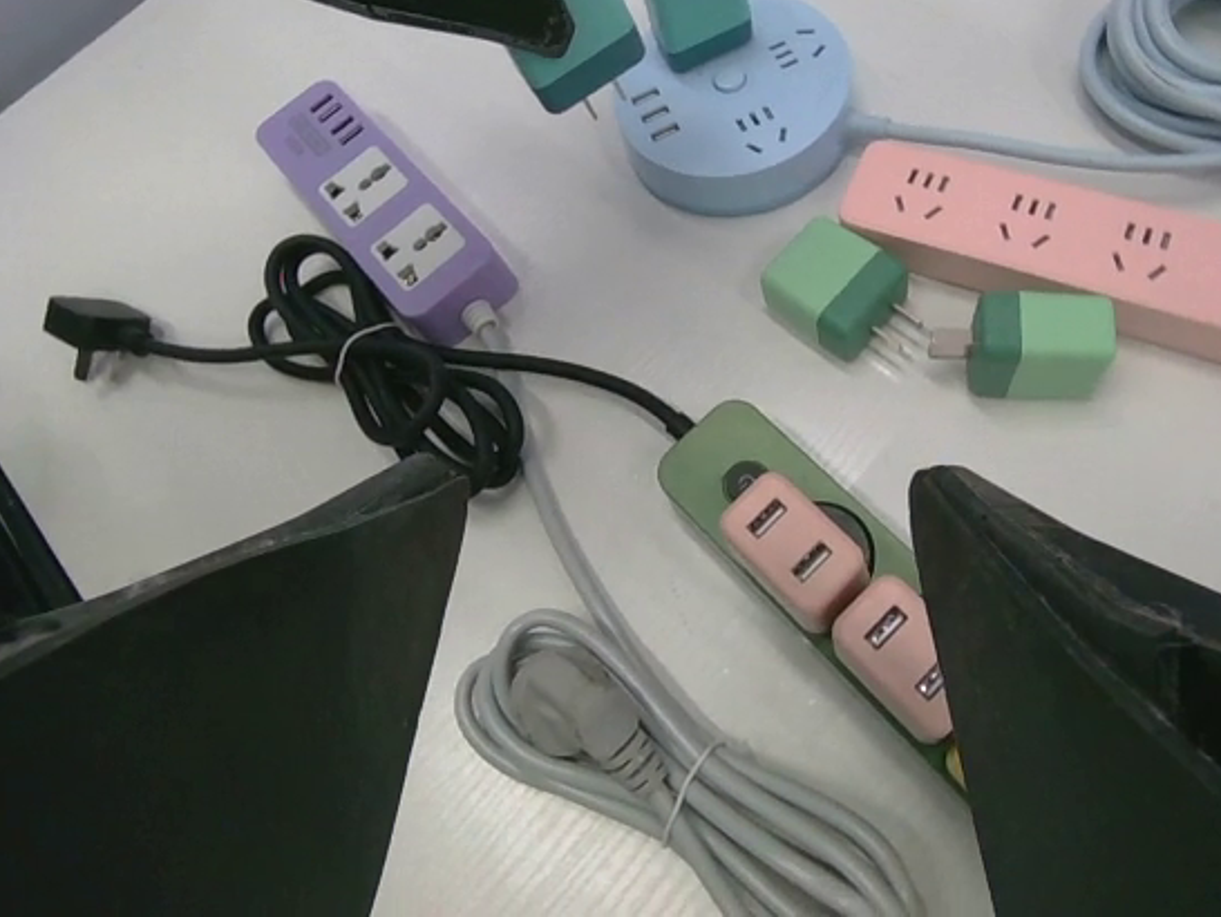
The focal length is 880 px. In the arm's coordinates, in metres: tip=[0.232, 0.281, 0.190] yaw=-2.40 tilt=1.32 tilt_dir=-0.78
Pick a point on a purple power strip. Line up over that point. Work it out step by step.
Purple power strip: at (428, 258)
Going straight down, the gripper lands at: (788, 645)
Offset right in the image: about -0.144 m
Offset up in the image: about 0.159 m
Image right, in the arm's axes = (cos(yaw), sin(yaw)) = (cos(-2.40), sin(-2.40)) = (-0.737, -0.675)
Image up, in the arm's axes = (-sin(yaw), cos(yaw)) = (0.675, -0.737)
Move = offset right * image right + offset up * image up = -0.144 * (-0.737, -0.675) + 0.159 * (0.675, -0.737) = (0.213, -0.020) m
Goal = tip + move = (0.232, 0.281) + (0.213, -0.020) = (0.445, 0.261) m
Distance to move = sqrt(0.213^2 + (-0.020)^2) = 0.214 m
Lined up already (within 0.02 m)? 0.214 >= 0.02, so no
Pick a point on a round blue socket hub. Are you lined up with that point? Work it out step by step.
Round blue socket hub: at (736, 135)
Going straight down, the gripper lands at: (788, 645)
Offset right in the image: about -0.010 m
Offset up in the image: about 0.206 m
Image right, in the arm's axes = (cos(yaw), sin(yaw)) = (cos(-2.40), sin(-2.40)) = (-0.737, -0.675)
Image up, in the arm's axes = (-sin(yaw), cos(yaw)) = (0.675, -0.737)
Move = offset right * image right + offset up * image up = -0.010 * (-0.737, -0.675) + 0.206 * (0.675, -0.737) = (0.146, -0.145) m
Goal = tip + move = (0.232, 0.281) + (0.146, -0.145) = (0.378, 0.136) m
Distance to move = sqrt(0.146^2 + (-0.145)^2) = 0.206 m
Lined up (within 0.02 m)? 0.206 >= 0.02, so no
